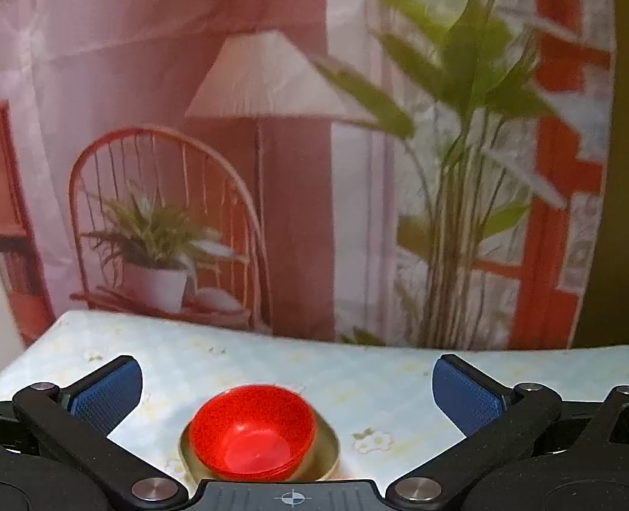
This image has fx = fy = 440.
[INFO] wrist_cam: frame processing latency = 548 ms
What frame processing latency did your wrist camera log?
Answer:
548 ms
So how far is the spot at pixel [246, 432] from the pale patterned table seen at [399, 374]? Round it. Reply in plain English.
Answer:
The pale patterned table seen at [399, 374] lies at a distance from the spot at pixel [246, 432] of about 0.24 m.
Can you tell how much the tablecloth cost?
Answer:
No, I can't tell its price from a photo.
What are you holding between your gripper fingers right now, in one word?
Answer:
Nothing
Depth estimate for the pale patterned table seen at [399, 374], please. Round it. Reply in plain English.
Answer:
The pale patterned table seen at [399, 374] has a depth from the camera of 0.60 m.
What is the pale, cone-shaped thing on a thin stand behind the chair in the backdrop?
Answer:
A lampshade
